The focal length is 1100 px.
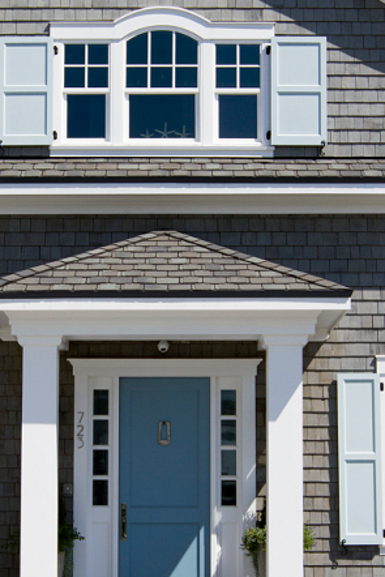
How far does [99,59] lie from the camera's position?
34.8 ft

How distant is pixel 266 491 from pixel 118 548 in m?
1.62

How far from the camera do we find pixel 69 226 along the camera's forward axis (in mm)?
10190

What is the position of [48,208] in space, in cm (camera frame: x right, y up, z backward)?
(-132, 74, -1011)

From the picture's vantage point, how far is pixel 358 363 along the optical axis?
1009 cm

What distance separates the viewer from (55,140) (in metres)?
10.4

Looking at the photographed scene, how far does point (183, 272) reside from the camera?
30.1 feet

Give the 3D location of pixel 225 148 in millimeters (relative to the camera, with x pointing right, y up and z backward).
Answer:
(306, 1324, -10496)

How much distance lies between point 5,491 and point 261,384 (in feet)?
8.35

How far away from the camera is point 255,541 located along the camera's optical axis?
9.56 meters

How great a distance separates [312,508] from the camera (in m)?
9.86

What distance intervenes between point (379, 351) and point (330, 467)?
1148 millimetres

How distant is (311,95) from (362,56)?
62 centimetres

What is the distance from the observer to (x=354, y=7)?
421 inches

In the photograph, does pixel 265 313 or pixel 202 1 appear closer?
pixel 265 313

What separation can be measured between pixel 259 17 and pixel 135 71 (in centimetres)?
129

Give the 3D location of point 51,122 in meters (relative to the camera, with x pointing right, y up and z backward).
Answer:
(-1.33, 1.57, -10.43)

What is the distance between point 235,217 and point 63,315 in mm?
2150

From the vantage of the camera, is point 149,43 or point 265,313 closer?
point 265,313

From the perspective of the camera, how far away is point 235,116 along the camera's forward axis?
10.7 meters
